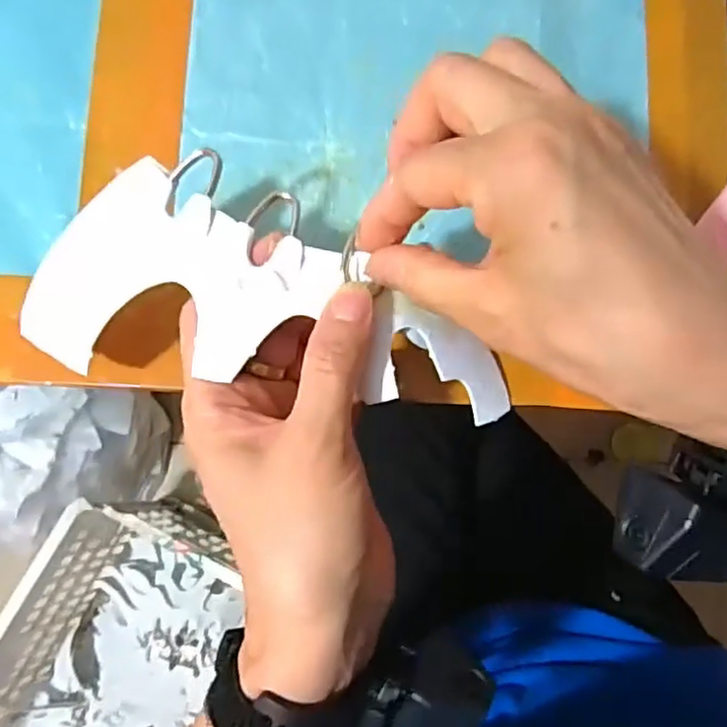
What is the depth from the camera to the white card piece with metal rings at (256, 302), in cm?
25.4
